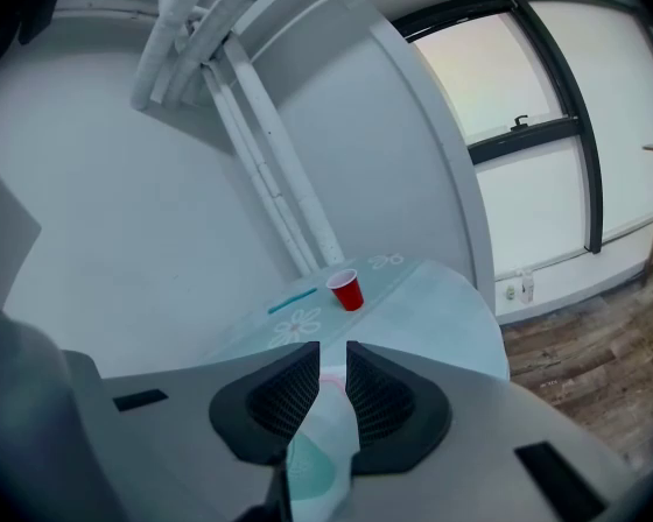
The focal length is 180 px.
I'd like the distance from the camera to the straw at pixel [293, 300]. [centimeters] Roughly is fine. 59
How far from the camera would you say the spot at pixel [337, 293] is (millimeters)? 381
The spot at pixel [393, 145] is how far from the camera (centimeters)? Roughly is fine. 62
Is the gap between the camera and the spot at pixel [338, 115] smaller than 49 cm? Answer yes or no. no
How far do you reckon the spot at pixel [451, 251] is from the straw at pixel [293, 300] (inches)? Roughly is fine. 29
